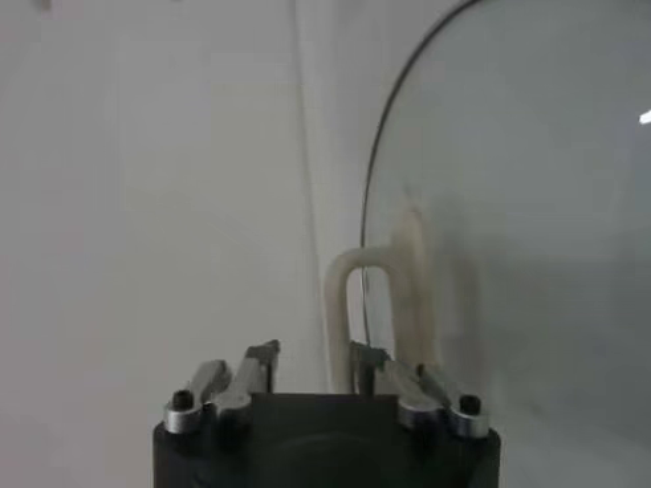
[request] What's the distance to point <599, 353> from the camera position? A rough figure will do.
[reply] Roughly 0.15 meters.
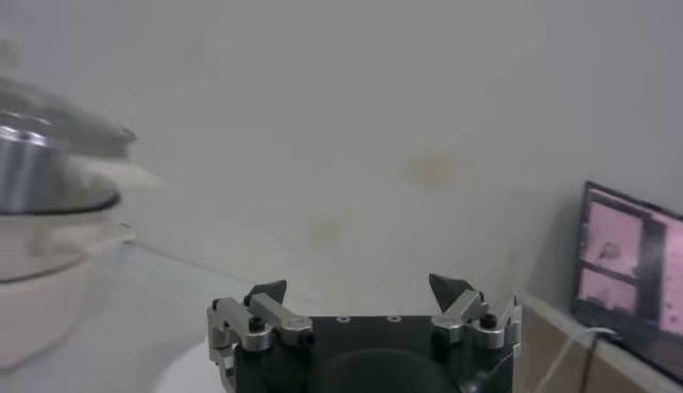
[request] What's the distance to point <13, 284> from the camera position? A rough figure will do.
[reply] Roughly 0.27 meters.
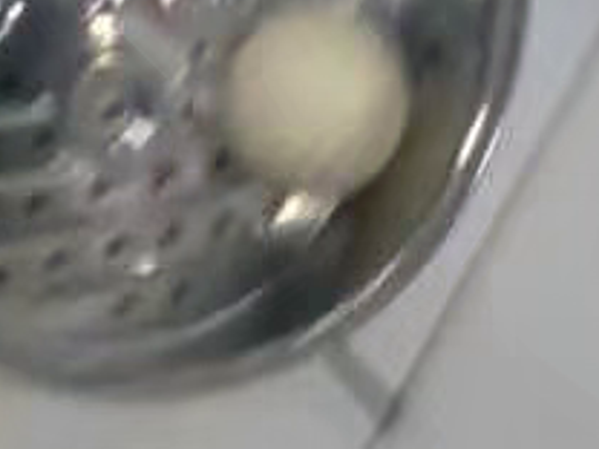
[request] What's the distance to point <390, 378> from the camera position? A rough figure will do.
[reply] Roughly 0.62 meters.
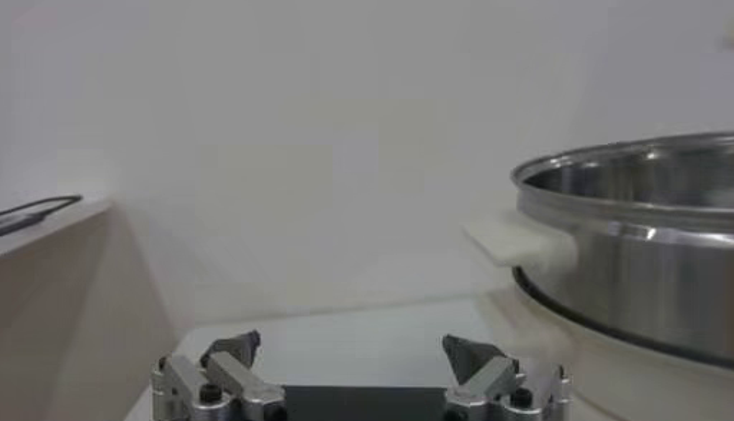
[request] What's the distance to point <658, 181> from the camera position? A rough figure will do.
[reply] Roughly 0.43 meters.
